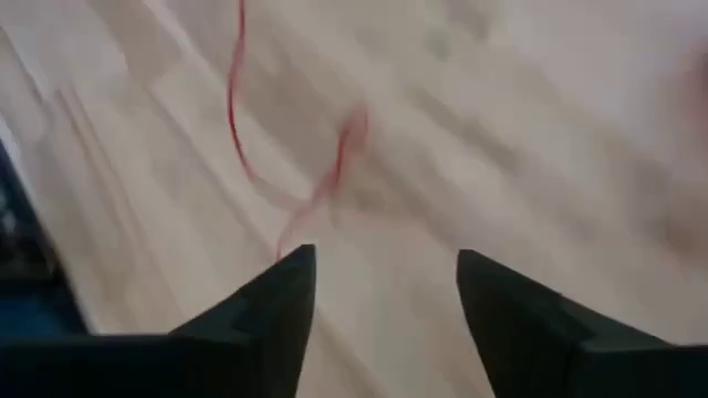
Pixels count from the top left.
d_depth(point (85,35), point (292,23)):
4.7 cm
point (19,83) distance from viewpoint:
35.2 cm
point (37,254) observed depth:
27.4 cm
